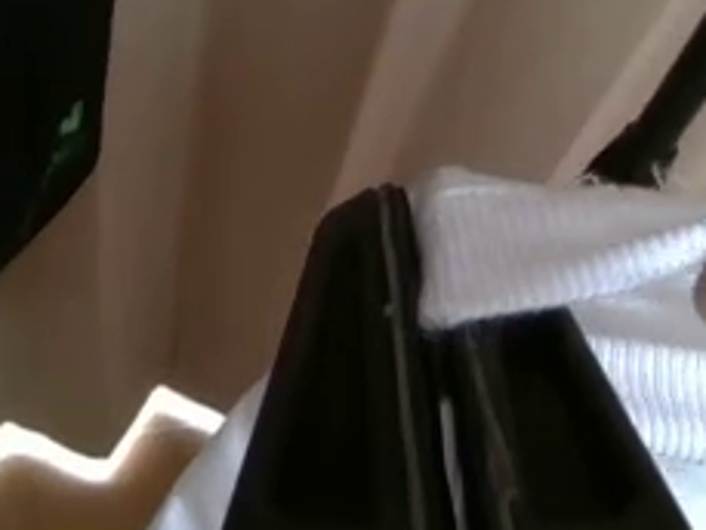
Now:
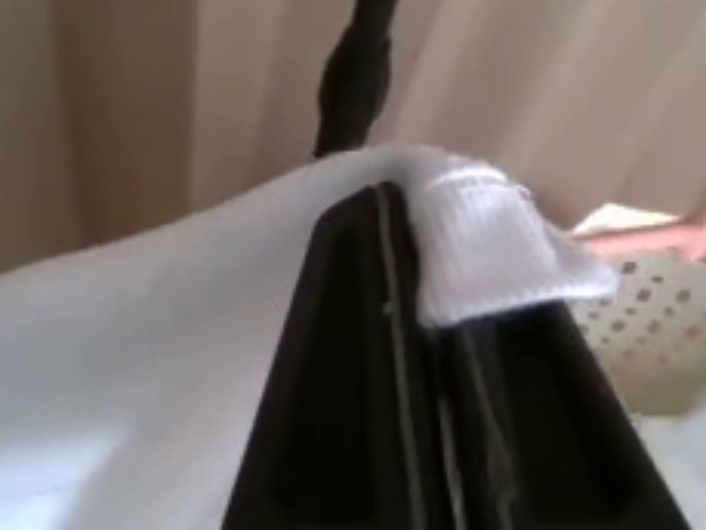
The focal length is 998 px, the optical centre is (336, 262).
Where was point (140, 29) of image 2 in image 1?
[299, 91]
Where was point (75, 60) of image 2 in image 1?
[226, 116]
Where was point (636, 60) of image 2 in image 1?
out of view
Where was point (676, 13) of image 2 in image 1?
out of view
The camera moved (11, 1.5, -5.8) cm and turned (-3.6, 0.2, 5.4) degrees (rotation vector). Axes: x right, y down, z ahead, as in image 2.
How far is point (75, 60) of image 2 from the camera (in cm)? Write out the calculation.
Match in image 1: (226, 116)
Lens distortion: small
Without the rotation = (226, 116) rotated by (3.6, -0.2, -5.4) degrees = (205, 63)
Parallax in x = 205 - 75 = 130 px
Pixels from centre = 205 - 336 = -131 px
Depth = (focal length · move right - pixels from centre · move ahead) / parallax = (998 · 11 - (-131) · (-5.8)) / 130 = (10978 - 759.8) / 130 = 10218.2 / 130 = 78.6 cm
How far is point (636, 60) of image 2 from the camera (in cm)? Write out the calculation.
Match in image 1: out of view, so can't triangulate
Estimated depth ≈ 105.6 cm
